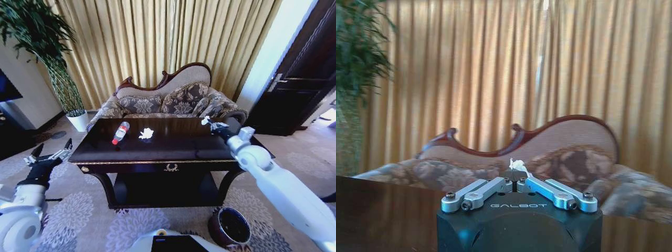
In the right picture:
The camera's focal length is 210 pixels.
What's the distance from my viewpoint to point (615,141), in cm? It's about 156.9 centimetres away.
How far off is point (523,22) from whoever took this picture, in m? The depth is 2.197 metres.
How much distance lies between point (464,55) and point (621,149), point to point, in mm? Estimated: 1972 millimetres.
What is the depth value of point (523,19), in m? 2.195 metres, roughly.
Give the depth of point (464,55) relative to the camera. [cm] Roughly 233.3 centimetres from the viewpoint.
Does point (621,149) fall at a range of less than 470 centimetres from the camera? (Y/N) Y
